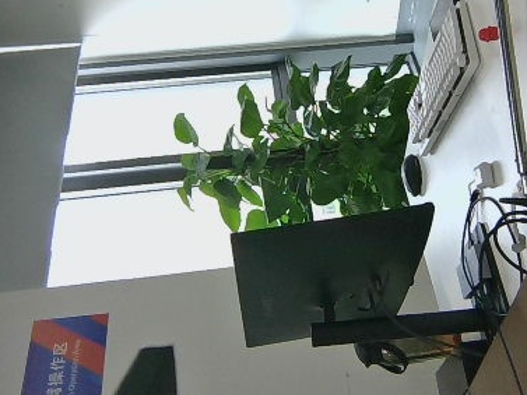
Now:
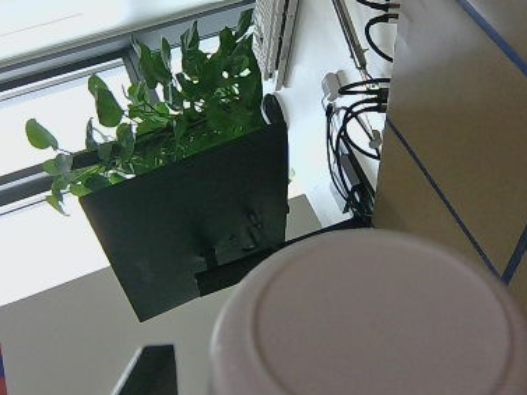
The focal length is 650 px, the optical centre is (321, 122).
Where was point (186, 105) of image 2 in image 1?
[322, 132]
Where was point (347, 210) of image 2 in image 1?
[469, 297]
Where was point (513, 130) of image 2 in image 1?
out of view
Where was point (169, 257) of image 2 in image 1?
[292, 301]
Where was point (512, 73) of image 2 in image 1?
out of view
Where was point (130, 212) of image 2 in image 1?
[270, 255]
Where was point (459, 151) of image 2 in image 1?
out of view
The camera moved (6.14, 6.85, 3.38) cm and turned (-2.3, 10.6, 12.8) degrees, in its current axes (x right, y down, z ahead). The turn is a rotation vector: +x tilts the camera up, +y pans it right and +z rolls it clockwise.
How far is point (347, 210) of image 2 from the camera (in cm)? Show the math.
In image 1: (469, 297)
Lens distortion: small
With the camera's turn undone = (469, 297) rotated by (2.3, -10.6, -12.8) degrees = (377, 242)
Shift in y = 242 - 210 = 32 px
Pixels from centre = 242 - 122 = 120 px
Depth = (focal length * move down - pixels from centre * move ahead) / shift = (650 * 6.85 - 120 * 3.38) / 32 = (4452.5 - 405.6) / 32 = 4046.9 / 32 = 126.5 cm
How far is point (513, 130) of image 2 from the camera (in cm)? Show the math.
In image 1: out of view, so can't triangulate
Depth ≈ 53.5 cm
